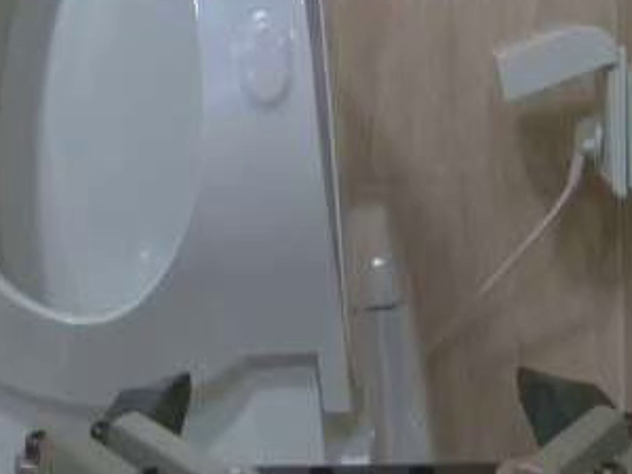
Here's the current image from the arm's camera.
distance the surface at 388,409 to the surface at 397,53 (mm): 330
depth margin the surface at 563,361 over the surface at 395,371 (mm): 162
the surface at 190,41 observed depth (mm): 540
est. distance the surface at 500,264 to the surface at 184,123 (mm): 452
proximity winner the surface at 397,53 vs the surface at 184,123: surface at 184,123
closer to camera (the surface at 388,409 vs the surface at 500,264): surface at 388,409
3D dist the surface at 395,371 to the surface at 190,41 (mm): 309
